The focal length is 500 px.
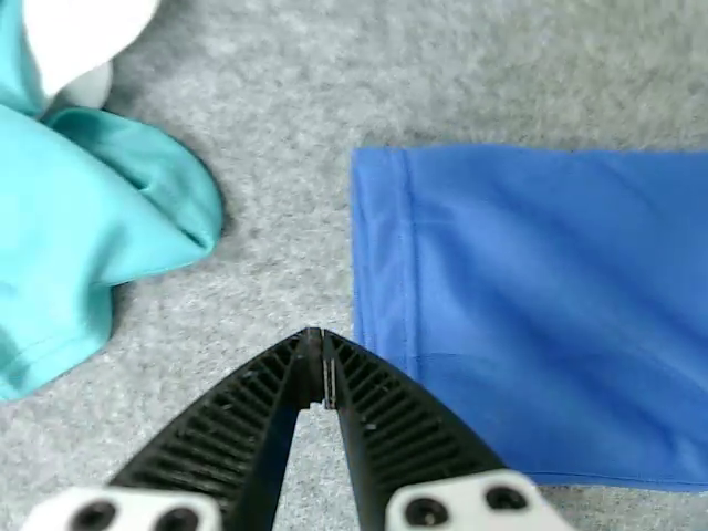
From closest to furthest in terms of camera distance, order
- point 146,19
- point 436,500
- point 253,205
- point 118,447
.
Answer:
point 436,500 < point 146,19 < point 253,205 < point 118,447

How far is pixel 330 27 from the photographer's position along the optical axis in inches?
6.70

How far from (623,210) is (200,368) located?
0.590 ft

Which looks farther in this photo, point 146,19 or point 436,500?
point 146,19

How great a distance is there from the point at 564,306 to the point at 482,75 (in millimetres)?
96

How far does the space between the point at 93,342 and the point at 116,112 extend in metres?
0.09

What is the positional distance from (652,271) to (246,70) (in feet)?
0.56

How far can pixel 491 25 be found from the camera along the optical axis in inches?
6.68

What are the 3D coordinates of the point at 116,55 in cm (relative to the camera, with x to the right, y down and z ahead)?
(-7.7, -6.9, 17.3)

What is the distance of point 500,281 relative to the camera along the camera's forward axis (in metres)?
0.20

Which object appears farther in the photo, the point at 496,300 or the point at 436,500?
the point at 496,300

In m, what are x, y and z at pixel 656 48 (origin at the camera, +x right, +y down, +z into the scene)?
(0.107, -0.071, 0.171)

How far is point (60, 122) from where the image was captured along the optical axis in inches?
6.60

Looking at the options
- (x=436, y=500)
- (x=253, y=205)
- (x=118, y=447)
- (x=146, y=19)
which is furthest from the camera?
(x=118, y=447)

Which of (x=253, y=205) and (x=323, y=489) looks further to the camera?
(x=323, y=489)

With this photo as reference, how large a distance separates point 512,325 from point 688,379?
0.265 feet

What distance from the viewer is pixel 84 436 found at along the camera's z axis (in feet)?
0.75

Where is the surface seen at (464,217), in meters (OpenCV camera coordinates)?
(0.046, -0.016, 0.191)

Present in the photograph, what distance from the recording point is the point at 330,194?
0.19m

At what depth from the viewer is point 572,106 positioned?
0.18 m

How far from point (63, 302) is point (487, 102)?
165mm

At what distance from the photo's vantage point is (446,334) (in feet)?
0.68

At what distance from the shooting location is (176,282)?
0.20m
